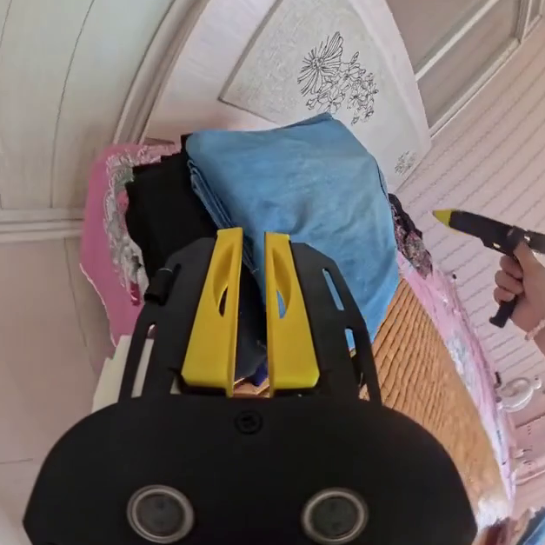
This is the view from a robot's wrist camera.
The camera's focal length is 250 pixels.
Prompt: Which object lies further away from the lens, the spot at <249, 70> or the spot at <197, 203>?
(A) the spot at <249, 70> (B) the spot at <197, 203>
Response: (A)

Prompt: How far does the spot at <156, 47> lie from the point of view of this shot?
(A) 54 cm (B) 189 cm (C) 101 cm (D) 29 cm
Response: (D)

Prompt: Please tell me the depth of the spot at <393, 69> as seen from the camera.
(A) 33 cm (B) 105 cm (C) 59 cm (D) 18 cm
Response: (C)

